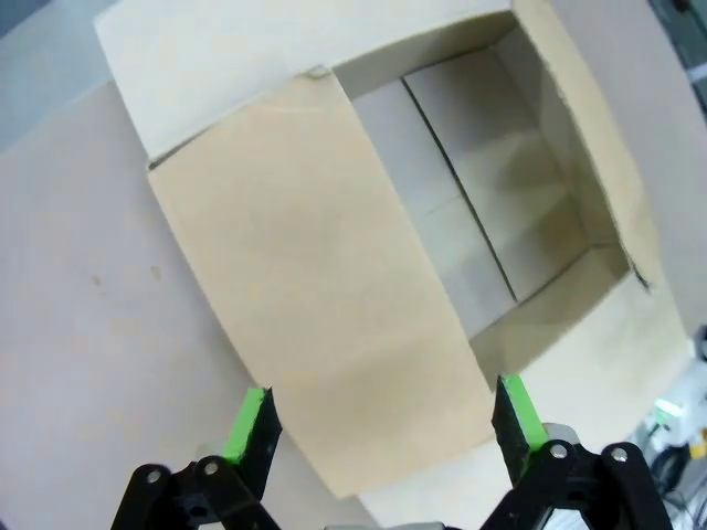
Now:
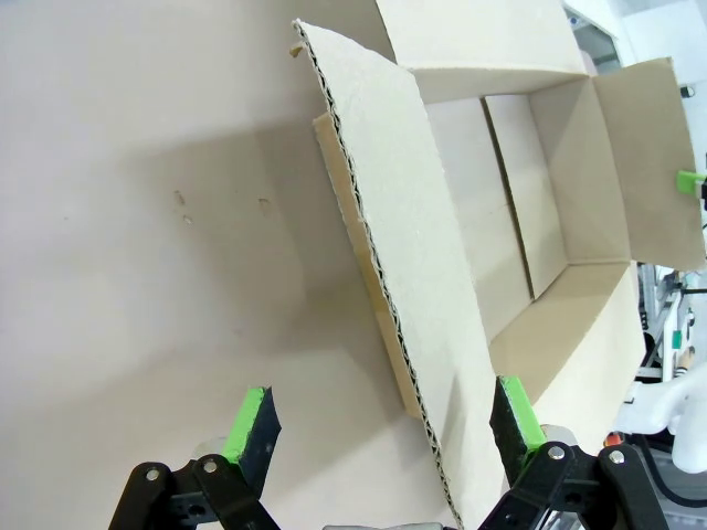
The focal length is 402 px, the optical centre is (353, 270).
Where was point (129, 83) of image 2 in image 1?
[52, 206]
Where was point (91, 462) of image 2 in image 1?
[79, 450]
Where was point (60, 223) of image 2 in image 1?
[36, 309]
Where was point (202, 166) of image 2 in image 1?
[107, 252]
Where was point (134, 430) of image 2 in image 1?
[100, 432]
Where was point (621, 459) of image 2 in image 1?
on the gripper
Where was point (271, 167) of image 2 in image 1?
[155, 238]
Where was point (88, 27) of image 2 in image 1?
[21, 173]
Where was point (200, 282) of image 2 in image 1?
[120, 335]
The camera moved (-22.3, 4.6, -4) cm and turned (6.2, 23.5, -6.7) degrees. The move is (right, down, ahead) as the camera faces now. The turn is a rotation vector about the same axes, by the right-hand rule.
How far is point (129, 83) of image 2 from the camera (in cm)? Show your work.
Match in image 1: (52, 206)
Lens distortion: too large to triangulate
Depth ≈ 20.7 cm
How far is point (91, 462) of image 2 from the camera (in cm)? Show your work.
Match in image 1: (79, 450)
Lens distortion: too large to triangulate
Depth ≈ 18.7 cm
